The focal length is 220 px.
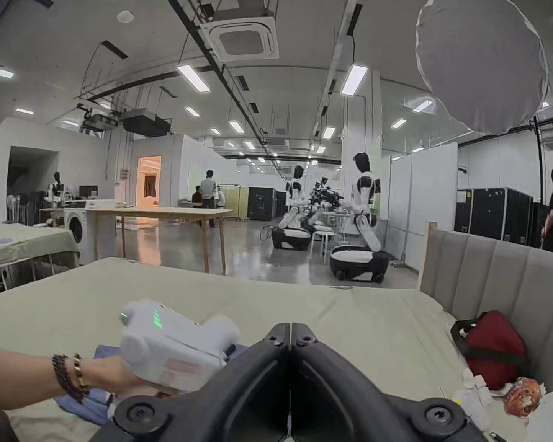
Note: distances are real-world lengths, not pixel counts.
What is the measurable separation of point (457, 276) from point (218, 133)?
9.435 m

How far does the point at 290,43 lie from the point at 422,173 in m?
4.745

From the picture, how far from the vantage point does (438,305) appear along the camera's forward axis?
73.1cm

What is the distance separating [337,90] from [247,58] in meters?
4.415

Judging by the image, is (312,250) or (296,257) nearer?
(296,257)

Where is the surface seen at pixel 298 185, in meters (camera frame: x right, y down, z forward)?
(0.381, -0.630, 3.827)

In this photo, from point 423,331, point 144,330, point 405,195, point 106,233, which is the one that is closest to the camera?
point 144,330

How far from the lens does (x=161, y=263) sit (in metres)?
2.739

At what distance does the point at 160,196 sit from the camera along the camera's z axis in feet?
22.557

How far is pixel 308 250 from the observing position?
3961 millimetres

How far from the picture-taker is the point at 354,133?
5576 mm

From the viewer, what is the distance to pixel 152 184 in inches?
278.79

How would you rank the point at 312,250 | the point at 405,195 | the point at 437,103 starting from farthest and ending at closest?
the point at 437,103 → the point at 312,250 → the point at 405,195

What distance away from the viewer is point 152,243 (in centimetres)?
390.9

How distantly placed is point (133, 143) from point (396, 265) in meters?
8.883

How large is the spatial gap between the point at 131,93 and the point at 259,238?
6.908 metres

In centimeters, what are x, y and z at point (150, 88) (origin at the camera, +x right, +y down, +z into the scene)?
(-472.1, -493.8, 628.6)

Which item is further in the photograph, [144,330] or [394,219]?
[394,219]

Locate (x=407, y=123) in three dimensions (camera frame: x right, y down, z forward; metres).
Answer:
(5.321, -4.146, 7.339)

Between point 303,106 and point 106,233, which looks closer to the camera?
point 106,233

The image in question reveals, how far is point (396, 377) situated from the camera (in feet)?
1.274

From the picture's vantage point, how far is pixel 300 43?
174.03 inches

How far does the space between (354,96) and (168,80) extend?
635.1cm
